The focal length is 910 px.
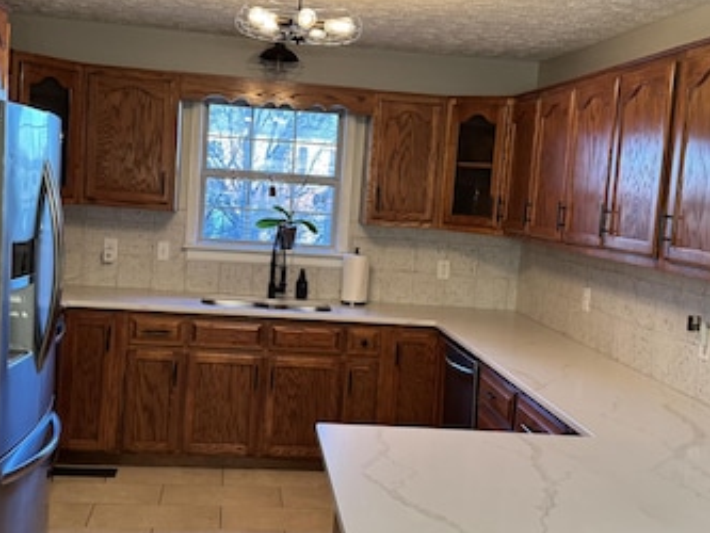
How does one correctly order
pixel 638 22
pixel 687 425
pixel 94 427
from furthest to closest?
1. pixel 94 427
2. pixel 638 22
3. pixel 687 425

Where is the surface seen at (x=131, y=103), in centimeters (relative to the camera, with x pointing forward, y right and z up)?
(465, -115, 84)

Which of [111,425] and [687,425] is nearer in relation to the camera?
[687,425]

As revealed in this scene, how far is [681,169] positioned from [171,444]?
290 centimetres

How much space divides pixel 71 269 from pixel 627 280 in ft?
9.66

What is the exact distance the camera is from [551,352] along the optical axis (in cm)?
396

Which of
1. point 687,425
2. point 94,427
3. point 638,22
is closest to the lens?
point 687,425

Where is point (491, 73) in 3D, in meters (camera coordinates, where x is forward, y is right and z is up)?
(5.13, 0.77, 1.09)

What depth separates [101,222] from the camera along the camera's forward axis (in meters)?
4.99

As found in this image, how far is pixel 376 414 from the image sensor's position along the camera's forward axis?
4.67 metres

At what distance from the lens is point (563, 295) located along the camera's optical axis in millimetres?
4569

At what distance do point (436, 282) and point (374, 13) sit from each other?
1.84 meters

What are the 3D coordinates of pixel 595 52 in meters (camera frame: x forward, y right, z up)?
(4.37, 1.15, 1.03)

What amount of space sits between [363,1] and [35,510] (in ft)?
7.50

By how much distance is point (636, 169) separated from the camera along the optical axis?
123 inches

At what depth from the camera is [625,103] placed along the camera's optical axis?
3.25 metres

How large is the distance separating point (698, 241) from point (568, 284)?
1.84 meters

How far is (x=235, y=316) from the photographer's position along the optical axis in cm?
457

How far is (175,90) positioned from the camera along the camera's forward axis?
4.68 metres

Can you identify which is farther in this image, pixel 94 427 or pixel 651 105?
pixel 94 427

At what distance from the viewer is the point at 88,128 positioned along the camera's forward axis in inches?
182

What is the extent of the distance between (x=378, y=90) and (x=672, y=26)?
1.75 m

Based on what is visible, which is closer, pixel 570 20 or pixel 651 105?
pixel 651 105
